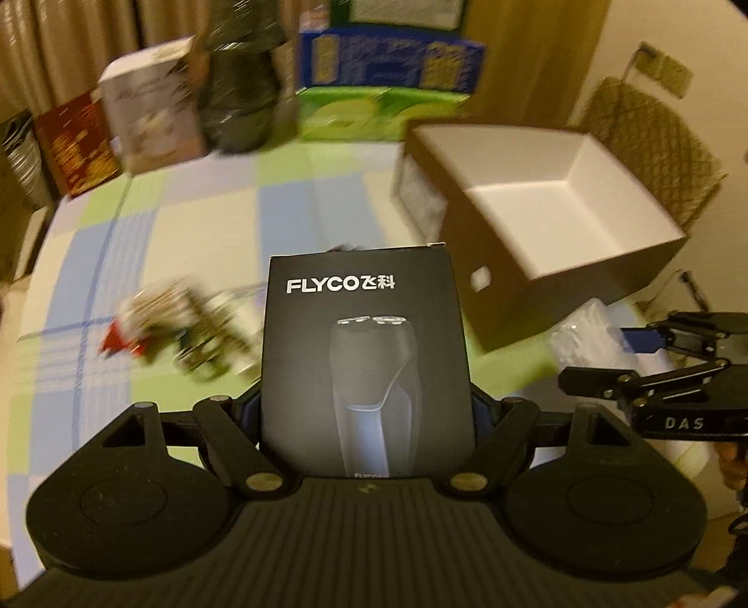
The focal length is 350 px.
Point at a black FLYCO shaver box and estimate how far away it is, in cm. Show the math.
Location: (367, 379)
Endpoints: (262, 372), (466, 358)
Size in the image = √((466 − 262)² + (372 − 358)²) = 204 px
True size ≈ 7.3 cm
Distance = focal length × true size / size in the image = 350 × 7.3 / 204 = 12.5 cm
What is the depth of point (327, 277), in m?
0.136
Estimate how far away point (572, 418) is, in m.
0.079
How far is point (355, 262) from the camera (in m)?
0.138
